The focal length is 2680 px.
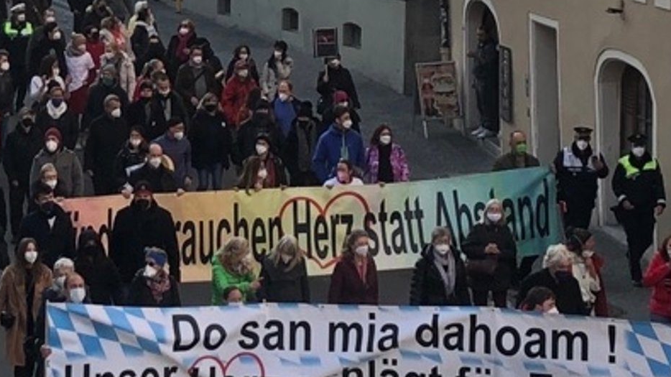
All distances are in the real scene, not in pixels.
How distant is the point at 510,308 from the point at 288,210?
4.32m

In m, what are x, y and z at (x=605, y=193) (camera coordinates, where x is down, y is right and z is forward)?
(0.05, 2.76, 27.44)

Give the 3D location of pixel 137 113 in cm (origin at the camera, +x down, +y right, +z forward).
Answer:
(-75, -198, 2679)

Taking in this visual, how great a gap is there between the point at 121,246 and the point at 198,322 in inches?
155

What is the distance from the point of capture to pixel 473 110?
108 feet

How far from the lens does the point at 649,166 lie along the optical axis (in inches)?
958

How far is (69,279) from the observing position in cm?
1814

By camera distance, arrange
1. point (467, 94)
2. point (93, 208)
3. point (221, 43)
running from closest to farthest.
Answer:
point (93, 208) < point (467, 94) < point (221, 43)

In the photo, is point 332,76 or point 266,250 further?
point 332,76

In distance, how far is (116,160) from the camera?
84.6ft

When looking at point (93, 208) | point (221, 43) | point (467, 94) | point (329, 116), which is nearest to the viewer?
point (93, 208)

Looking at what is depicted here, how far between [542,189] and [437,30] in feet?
41.2

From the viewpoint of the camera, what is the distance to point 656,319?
823 inches

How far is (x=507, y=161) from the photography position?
79.6 ft

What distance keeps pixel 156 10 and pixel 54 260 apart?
24970 millimetres

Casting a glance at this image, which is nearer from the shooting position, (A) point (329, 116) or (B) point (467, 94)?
(A) point (329, 116)

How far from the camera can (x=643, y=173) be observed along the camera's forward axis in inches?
955

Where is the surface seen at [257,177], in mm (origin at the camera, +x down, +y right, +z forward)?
(-101, -686, 23618)

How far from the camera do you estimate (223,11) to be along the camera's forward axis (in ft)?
145

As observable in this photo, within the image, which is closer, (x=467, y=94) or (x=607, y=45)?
(x=607, y=45)

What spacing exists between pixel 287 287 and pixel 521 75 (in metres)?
11.4

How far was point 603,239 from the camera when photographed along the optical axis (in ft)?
88.3

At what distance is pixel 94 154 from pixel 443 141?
23.8 ft
